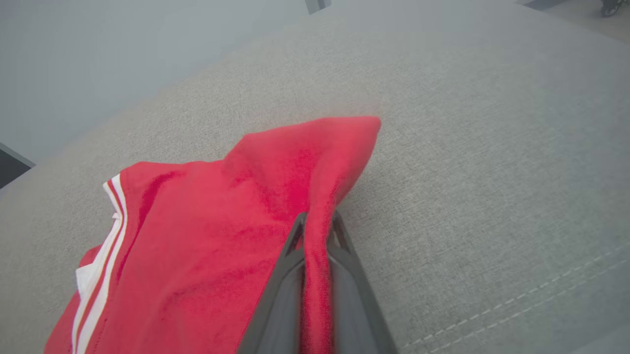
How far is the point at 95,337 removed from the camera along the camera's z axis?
14.1cm

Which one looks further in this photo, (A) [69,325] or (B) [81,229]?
(B) [81,229]

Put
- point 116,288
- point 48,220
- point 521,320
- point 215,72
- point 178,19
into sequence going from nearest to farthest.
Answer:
point 521,320, point 116,288, point 48,220, point 215,72, point 178,19

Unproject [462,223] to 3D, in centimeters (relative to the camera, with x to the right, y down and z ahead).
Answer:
(7.9, 1.4, 12.9)

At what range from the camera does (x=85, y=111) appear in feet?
2.13

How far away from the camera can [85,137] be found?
14.75 inches

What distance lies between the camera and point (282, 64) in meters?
0.28

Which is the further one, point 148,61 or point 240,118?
point 148,61

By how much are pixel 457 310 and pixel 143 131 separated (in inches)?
13.92

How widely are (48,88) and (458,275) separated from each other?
94.0 centimetres

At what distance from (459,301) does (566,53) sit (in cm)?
19.9

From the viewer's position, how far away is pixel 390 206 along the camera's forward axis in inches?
5.76

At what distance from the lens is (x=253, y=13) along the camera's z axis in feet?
1.99

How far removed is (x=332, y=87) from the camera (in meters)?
0.22

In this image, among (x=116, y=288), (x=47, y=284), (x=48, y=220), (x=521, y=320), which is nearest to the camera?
(x=521, y=320)

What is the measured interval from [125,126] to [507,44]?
44.0cm

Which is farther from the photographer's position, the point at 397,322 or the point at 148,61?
the point at 148,61

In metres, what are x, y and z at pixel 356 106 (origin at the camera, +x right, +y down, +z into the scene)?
(0.034, -0.074, 0.199)

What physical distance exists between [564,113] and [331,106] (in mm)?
155

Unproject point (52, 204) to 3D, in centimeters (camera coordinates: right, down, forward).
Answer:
(-30.0, 0.9, 26.6)

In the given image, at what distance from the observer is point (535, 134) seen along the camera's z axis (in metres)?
0.14

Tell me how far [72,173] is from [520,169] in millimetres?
460

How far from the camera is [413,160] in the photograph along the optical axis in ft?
0.51
